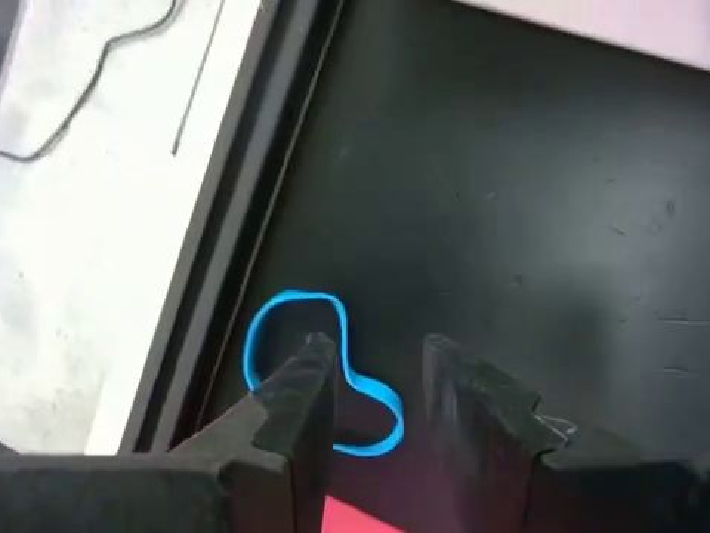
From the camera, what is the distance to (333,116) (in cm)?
17.1

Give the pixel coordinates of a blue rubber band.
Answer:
(343, 338)

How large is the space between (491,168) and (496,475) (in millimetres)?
117

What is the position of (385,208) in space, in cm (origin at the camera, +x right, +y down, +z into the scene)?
(1.1, -2.1, 17.0)

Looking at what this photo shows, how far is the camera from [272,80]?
6.21 inches

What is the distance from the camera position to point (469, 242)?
0.542ft

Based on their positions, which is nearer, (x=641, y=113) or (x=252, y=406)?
(x=252, y=406)

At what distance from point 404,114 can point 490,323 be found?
3.06 inches

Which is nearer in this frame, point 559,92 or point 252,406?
point 252,406

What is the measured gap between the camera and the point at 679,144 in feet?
0.50

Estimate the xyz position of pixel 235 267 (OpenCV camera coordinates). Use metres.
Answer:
(-0.042, 0.000, 0.169)

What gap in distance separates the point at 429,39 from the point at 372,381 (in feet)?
0.39

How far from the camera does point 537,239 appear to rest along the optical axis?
6.35 inches

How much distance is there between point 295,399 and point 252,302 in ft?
0.36

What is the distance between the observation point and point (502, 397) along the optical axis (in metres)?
0.07

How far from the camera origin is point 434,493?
17.2cm

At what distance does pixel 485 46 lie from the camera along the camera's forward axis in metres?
0.16

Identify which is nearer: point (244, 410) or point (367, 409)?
point (244, 410)
